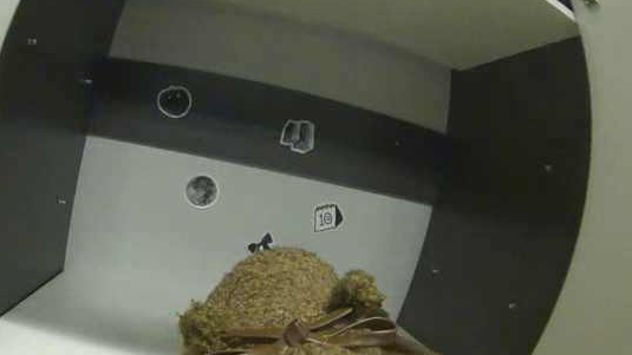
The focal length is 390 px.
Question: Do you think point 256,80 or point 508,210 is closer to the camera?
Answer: Point 508,210.

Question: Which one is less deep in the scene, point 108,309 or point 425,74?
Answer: Point 108,309.

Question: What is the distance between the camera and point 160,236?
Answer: 0.446 meters.

